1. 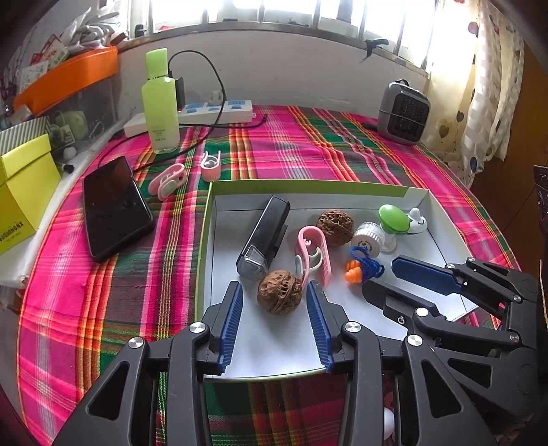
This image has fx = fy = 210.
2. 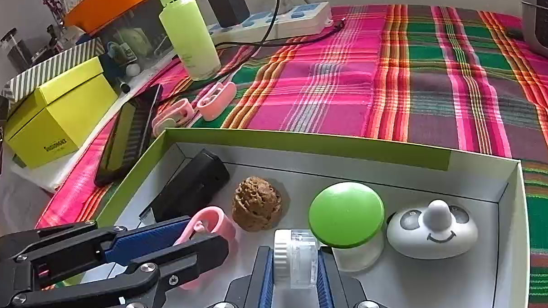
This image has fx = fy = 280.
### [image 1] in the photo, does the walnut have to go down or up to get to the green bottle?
Up

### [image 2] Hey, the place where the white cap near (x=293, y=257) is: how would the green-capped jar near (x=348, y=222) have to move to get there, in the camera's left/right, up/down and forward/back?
Left by 0.9 in, down by 0.6 in, back by 0.1 in

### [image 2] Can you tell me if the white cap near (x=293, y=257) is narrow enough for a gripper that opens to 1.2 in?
Yes

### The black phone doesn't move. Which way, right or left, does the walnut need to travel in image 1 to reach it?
Left

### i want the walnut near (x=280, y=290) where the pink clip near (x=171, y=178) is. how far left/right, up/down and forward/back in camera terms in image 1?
Left by 4.4 in, up by 3.6 in, forward by 3.0 in

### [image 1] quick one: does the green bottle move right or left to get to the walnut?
Right

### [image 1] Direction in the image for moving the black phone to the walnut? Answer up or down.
Down

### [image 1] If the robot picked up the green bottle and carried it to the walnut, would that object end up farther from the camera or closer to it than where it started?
Closer

